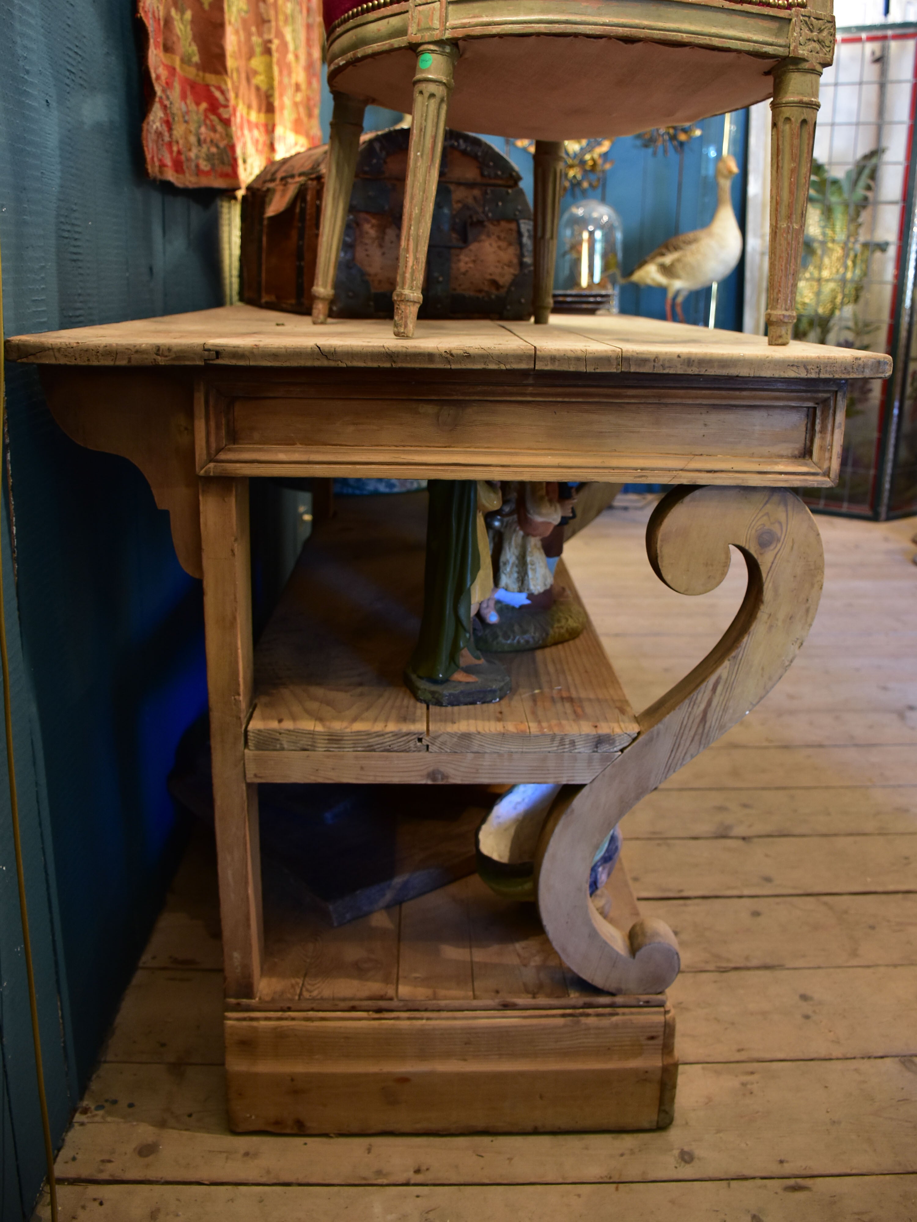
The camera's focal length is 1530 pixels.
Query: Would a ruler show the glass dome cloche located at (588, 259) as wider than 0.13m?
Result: yes
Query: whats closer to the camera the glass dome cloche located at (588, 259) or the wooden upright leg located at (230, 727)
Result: The wooden upright leg is closest.
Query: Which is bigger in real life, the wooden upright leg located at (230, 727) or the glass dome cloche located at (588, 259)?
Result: That's the wooden upright leg.
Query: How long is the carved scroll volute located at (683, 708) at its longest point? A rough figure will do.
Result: 0.6m.
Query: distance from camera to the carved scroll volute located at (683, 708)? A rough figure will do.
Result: Estimated at 1.7m.
